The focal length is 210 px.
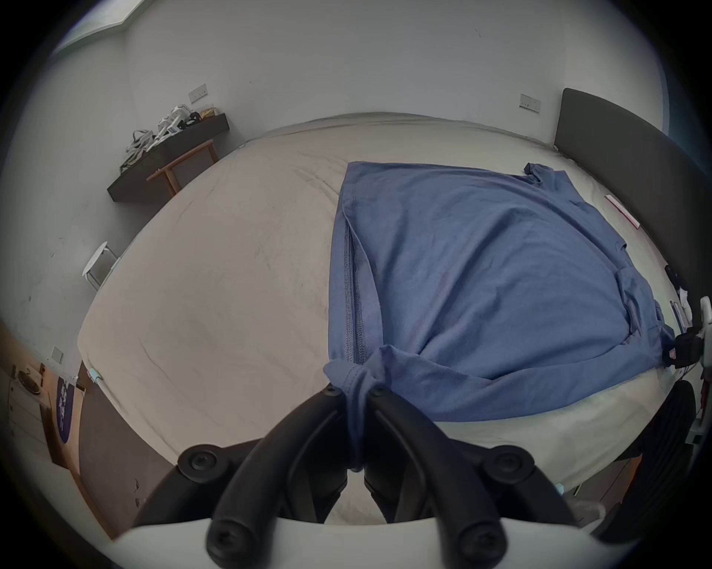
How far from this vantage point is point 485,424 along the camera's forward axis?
12.1cm

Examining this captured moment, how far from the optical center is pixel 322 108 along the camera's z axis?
0.965 metres

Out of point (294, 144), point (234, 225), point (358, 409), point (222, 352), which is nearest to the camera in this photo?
point (358, 409)

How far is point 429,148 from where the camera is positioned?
506 millimetres

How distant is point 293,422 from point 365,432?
37mm

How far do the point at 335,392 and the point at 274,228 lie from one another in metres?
0.280

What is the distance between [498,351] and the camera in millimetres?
153

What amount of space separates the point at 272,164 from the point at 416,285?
566mm

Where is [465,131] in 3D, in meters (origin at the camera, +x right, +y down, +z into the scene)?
(0.494, -0.696, 0.699)

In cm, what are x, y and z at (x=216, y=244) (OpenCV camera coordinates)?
(-23.3, -6.8, 29.8)

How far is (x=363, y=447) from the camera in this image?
0.084 metres

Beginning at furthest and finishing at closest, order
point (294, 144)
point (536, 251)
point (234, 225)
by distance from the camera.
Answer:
point (294, 144) > point (234, 225) > point (536, 251)

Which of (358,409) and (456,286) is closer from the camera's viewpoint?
(358,409)

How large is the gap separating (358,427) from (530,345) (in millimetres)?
175

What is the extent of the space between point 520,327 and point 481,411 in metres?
0.098

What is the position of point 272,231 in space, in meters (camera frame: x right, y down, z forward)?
(-0.128, -0.082, 0.297)

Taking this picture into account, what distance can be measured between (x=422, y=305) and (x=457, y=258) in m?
0.083

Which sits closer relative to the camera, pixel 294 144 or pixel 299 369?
pixel 299 369

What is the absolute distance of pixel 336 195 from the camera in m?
0.345

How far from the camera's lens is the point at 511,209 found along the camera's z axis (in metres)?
0.288

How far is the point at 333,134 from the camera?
69.4 cm

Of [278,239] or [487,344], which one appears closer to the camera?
[487,344]

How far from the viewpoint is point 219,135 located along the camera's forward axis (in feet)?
3.446
